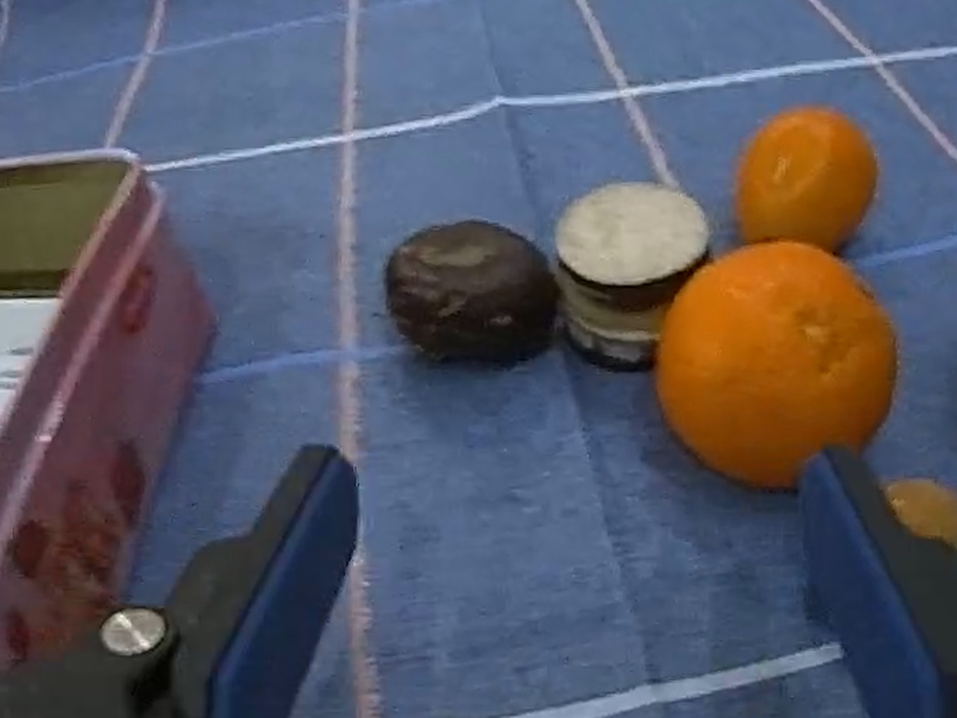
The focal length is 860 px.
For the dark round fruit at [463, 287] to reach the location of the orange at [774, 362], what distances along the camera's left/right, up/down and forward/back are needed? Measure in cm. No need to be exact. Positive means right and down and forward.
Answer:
[6, 1, -3]
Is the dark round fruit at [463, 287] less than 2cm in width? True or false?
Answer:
False
